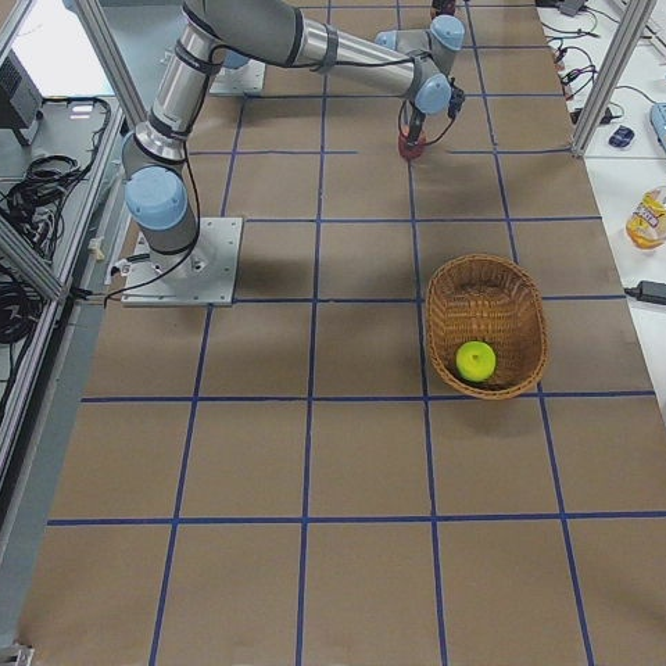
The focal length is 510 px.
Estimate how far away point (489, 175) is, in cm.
136.9
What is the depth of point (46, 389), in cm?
194.4
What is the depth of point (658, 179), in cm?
147.0
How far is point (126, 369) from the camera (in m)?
1.095
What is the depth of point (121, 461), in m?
1.000
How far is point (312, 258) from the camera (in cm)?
124.1
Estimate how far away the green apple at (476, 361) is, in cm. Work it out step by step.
Edges: (457, 361), (496, 361)
Actual size: about 7.6 cm
Size in the image = 496 - 457 = 39 px
Depth = focal length * actual size / size in the image = 510 * 7.6 / 39 = 99.4 cm
